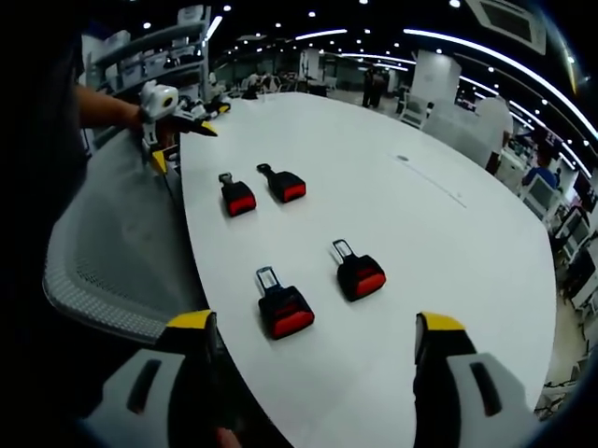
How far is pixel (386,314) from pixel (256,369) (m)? 0.164 m
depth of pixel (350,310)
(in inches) 8.6 in
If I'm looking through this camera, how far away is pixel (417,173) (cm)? 48.3 cm
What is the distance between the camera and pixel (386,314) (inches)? 8.4 in
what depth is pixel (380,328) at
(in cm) 20.2 cm
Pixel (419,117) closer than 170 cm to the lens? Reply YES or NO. NO
